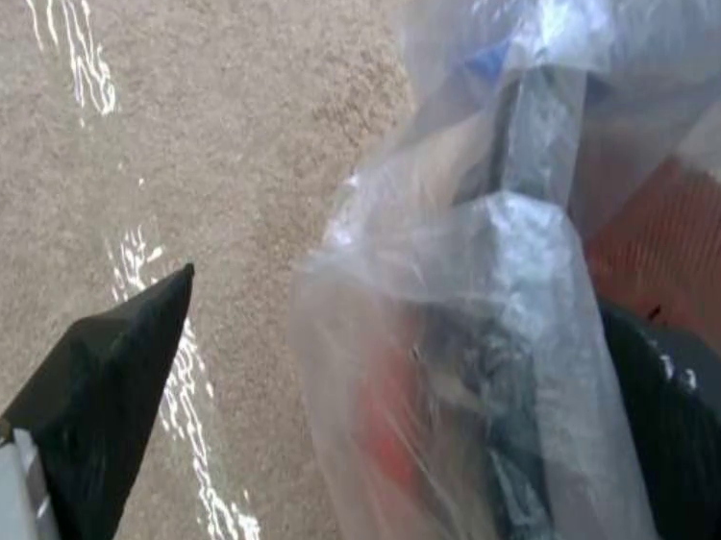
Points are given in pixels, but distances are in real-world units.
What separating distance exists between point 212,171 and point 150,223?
0.175ft

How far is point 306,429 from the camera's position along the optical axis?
1.049 ft

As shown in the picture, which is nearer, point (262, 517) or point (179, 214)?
point (262, 517)

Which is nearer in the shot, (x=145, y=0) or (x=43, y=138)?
(x=43, y=138)

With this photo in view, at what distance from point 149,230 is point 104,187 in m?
0.04

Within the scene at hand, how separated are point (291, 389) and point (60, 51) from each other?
263 millimetres

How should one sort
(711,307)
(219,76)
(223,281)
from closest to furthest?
(711,307), (223,281), (219,76)

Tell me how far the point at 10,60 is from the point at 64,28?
0.142 ft

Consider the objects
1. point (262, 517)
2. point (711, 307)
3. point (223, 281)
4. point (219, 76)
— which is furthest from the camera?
point (219, 76)

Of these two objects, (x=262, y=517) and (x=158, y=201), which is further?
(x=158, y=201)

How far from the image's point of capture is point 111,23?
361 mm

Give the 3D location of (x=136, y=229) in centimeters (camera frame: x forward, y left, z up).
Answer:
(33.0, 16.1, 2.2)

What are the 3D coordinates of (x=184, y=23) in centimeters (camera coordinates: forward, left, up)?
(37.0, 14.0, 14.7)

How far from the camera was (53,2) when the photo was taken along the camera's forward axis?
357mm

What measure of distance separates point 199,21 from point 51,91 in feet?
0.39

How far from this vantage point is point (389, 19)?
398 millimetres

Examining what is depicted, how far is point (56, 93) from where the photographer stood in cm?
34.2

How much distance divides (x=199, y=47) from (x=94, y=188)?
115 mm

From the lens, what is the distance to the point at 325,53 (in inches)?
15.09

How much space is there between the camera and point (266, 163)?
35.6cm

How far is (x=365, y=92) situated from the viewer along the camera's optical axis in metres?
0.38

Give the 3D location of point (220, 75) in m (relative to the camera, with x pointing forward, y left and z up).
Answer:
(0.366, 0.109, 0.114)

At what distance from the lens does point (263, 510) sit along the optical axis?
0.996 feet
